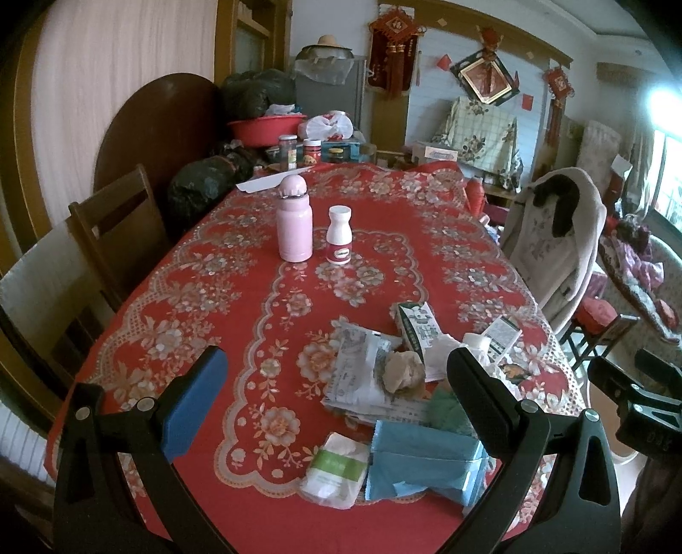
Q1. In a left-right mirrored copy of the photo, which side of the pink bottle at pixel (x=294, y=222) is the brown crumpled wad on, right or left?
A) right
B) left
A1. B

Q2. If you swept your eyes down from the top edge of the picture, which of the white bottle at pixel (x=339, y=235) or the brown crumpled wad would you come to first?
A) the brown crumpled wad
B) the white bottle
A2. B

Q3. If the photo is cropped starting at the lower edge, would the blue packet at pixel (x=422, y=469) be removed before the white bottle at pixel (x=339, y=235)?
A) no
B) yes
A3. B

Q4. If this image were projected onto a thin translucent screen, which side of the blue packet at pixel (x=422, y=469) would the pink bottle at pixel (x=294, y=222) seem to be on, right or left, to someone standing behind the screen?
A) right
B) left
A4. A

